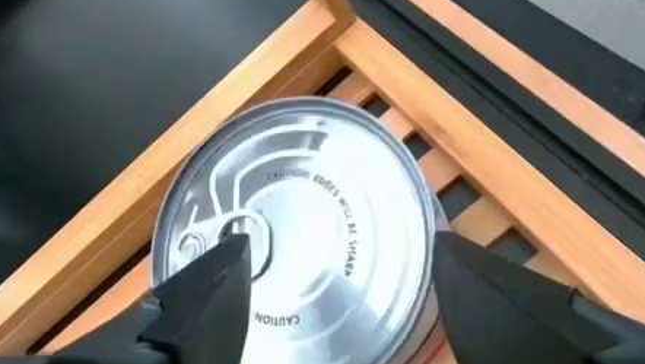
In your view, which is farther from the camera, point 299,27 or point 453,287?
point 299,27

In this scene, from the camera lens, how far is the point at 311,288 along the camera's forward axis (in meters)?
0.127

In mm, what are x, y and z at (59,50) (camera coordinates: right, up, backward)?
(-181, 90, -312)

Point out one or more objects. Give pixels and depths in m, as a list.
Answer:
- silvery lid (313, 240): 0.130 m

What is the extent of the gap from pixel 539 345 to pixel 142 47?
0.282 m

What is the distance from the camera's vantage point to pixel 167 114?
262mm

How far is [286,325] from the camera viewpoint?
127 millimetres

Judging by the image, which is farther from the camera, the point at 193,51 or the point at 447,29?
the point at 193,51

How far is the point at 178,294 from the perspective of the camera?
7.3cm

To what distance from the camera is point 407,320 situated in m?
0.114

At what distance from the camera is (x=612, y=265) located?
14.6cm

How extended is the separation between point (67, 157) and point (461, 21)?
0.756ft

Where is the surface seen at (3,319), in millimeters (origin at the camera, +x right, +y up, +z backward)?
(-157, -68, -223)

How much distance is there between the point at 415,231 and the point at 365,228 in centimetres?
1.3

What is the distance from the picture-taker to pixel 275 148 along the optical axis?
0.143 m

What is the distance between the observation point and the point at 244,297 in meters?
0.092

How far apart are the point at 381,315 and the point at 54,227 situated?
220mm

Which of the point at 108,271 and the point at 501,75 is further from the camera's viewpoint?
the point at 108,271
